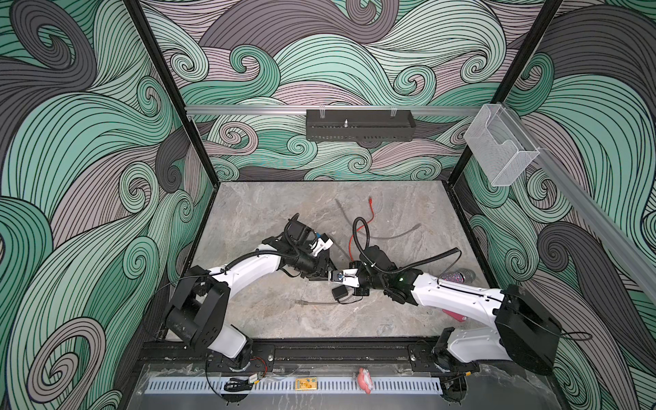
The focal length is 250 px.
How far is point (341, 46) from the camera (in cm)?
82.9
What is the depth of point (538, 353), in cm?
41.0
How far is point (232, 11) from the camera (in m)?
0.759
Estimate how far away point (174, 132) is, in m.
0.952
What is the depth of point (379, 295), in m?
0.880
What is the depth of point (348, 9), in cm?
75.2
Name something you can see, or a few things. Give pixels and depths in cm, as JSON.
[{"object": "white slotted cable duct", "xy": [156, 385], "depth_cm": 70.7}, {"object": "pink toy on duct", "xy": [365, 380], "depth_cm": 66.8}]
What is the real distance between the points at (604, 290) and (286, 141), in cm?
111.5
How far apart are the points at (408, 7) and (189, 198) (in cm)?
105.8
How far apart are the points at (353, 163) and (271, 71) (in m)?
0.549
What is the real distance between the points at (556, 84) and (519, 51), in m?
0.184
